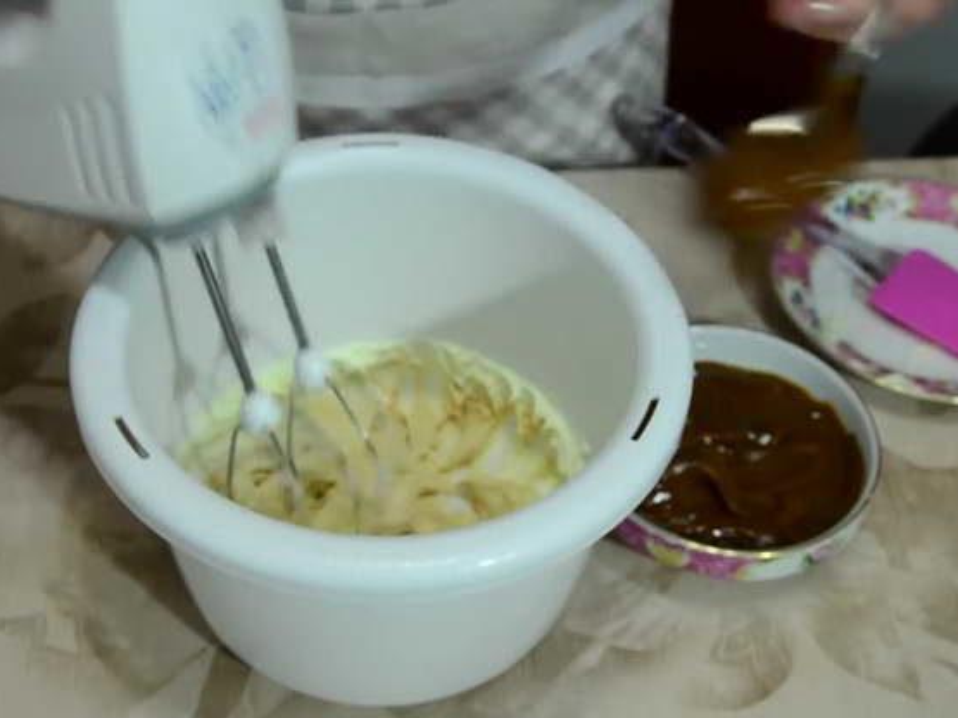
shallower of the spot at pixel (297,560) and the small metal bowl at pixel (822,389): spot at pixel (297,560)
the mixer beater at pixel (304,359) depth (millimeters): 886
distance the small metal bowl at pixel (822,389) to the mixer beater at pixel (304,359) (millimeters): 246
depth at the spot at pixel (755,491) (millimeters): 930
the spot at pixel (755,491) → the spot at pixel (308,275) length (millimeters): 218
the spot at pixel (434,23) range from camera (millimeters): 1035
